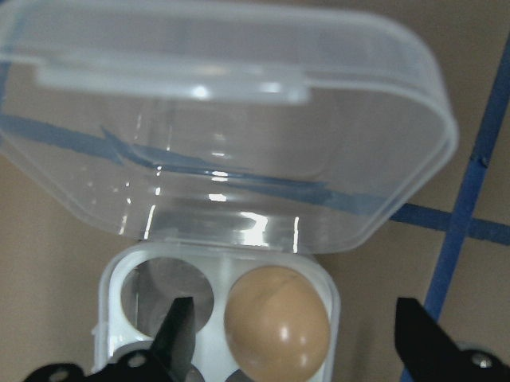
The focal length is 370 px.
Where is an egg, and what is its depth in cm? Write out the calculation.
Position in the image: (276, 321)
Opposite edges: (224, 323), (329, 323)
Size in pixels = 329 - 224 = 105 px
Physical size ≈ 4.0 cm
Distance = focal length × physical size / size in pixels = 370 × 4.0 / 105 = 14.1 cm
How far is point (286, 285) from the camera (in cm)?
13.4
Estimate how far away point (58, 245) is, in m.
0.187
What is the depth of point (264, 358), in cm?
13.3
